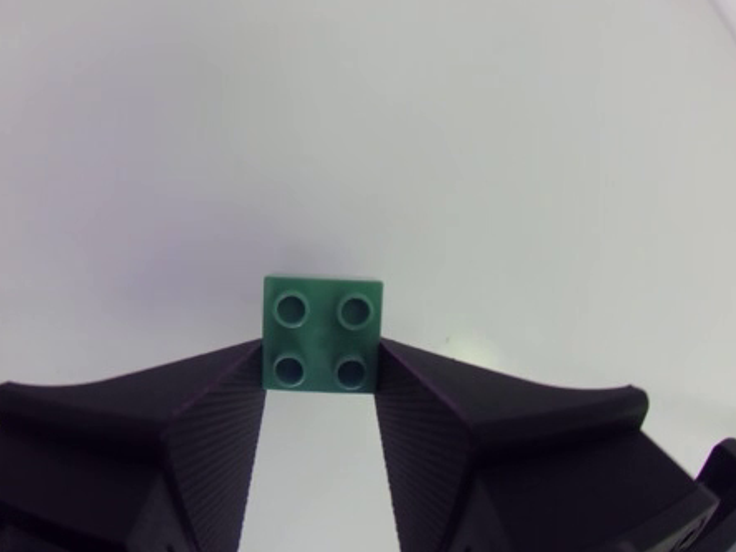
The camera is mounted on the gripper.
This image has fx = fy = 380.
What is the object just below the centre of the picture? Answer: A green toy building brick
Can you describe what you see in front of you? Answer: I'm looking at a plain, pale surface that looks slightly out of focus. My two dark gripper fingers come in from the lower left and lower right, and between their tips is a green toy brick with four round studs facing me.
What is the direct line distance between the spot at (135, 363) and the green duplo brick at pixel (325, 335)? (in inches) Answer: 4 inches
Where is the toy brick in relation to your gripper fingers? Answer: Between the two fingertips
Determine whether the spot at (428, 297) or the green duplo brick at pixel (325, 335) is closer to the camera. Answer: The green duplo brick at pixel (325, 335)
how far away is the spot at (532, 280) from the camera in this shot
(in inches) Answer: 7 inches
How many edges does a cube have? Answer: Twelve
